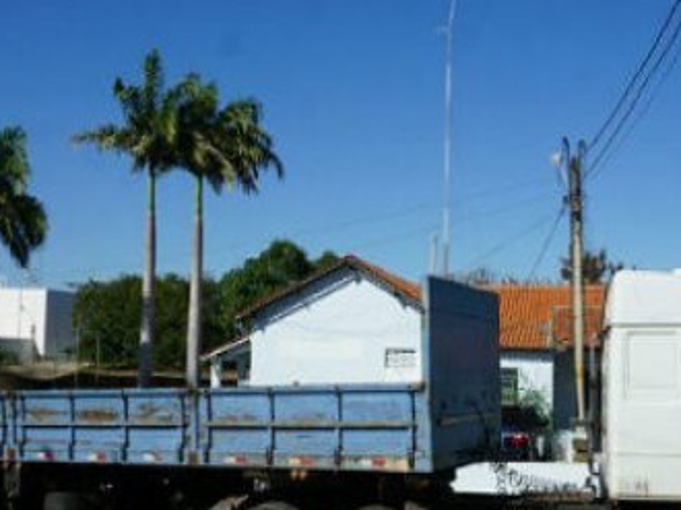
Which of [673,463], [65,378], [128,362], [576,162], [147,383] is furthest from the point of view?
[128,362]

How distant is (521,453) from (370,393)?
5065 millimetres

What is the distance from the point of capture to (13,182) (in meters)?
28.1

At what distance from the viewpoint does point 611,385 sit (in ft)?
32.7

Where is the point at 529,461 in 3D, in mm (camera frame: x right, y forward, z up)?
(2225, 12682, -2434)

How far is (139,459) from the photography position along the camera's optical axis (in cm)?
1145

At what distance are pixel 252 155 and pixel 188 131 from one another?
198 cm

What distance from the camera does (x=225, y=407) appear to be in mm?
10952

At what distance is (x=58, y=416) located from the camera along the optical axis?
12.2 m

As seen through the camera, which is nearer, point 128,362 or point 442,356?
point 442,356

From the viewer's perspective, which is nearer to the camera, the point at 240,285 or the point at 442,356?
the point at 442,356

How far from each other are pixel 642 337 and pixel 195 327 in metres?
21.4

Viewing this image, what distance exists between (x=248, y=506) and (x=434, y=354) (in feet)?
8.31

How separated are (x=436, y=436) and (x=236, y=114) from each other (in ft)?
74.8

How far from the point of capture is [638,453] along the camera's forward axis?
9783mm

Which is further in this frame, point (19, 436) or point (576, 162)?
point (576, 162)

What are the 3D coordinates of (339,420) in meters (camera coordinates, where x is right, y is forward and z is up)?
(-0.01, 10.33, -1.58)

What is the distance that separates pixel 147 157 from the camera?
3080 centimetres

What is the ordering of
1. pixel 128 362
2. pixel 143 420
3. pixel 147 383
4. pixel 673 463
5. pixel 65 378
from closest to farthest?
pixel 673 463
pixel 143 420
pixel 147 383
pixel 65 378
pixel 128 362

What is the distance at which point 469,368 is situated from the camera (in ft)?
37.1

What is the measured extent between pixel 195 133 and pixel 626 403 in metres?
22.6

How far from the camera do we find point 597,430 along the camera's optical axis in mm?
10558

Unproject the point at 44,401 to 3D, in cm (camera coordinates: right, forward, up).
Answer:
(-334, 1237, -166)
